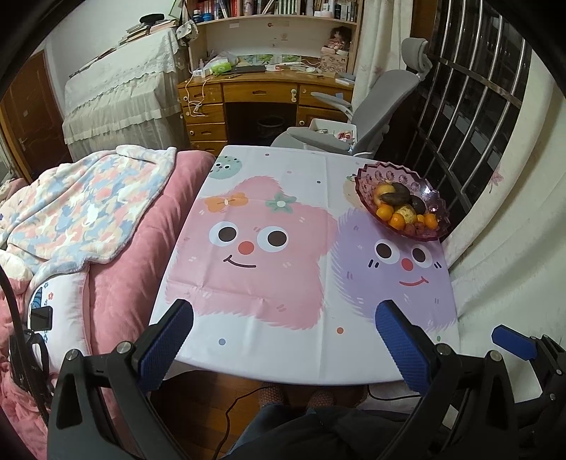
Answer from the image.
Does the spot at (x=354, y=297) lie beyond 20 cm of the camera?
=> Yep.
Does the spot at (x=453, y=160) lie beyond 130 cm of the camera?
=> Nope.
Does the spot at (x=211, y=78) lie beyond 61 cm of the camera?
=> Yep.
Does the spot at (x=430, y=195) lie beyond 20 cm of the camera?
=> Yep.
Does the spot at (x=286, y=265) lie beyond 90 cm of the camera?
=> Nope.
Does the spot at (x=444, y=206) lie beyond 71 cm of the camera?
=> Nope.
